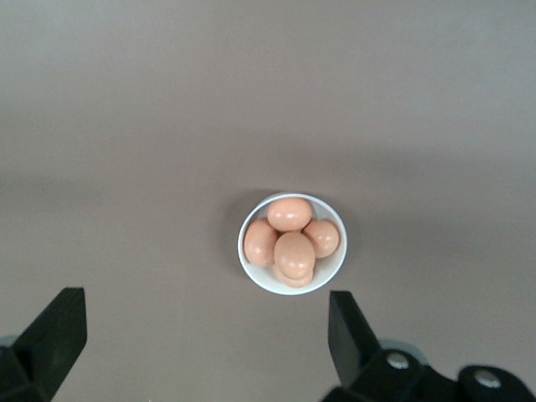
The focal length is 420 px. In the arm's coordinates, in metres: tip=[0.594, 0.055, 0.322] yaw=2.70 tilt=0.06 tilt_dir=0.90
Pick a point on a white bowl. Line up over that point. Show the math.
White bowl: at (327, 267)
Going straight down, the gripper lands at: (230, 151)
Offset right in the picture ≈ 0.110 m
Offset up in the picture ≈ -0.129 m
Picture right, in the arm's axes = (cos(yaw), sin(yaw)) = (cos(2.70), sin(2.70)) = (-0.904, 0.427)
Picture up, in the arm's axes = (-sin(yaw), cos(yaw)) = (-0.427, -0.904)
Move = offset right × picture right + offset up × picture up = 0.110 × (-0.904, 0.427) + (-0.129) × (-0.427, -0.904) = (-0.044, 0.164) m
Target = tip + move = (0.594, 0.055) + (-0.044, 0.164) = (0.550, 0.219) m
Distance to move = √((-0.044)² + 0.164²) = 0.170 m
Already lined up (within 0.02 m)? 0.170 ≥ 0.02, so no
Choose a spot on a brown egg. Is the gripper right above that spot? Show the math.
Brown egg: at (289, 213)
Going straight down, the gripper lands at: (230, 151)
Offset right in the picture ≈ 0.065 m
Offset up in the picture ≈ -0.060 m
Picture right, in the arm's axes = (cos(yaw), sin(yaw)) = (cos(2.70), sin(2.70)) = (-0.904, 0.427)
Picture up, in the arm's axes = (-sin(yaw), cos(yaw)) = (-0.427, -0.904)
Move = offset right × picture right + offset up × picture up = 0.065 × (-0.904, 0.427) + (-0.060) × (-0.427, -0.904) = (-0.033, 0.082) m
Target = tip + move = (0.594, 0.055) + (-0.033, 0.082) = (0.561, 0.137) m
Distance to move = √((-0.033)² + 0.082²) = 0.088 m
Lined up (within 0.02 m)? 0.088 ≥ 0.02, so no
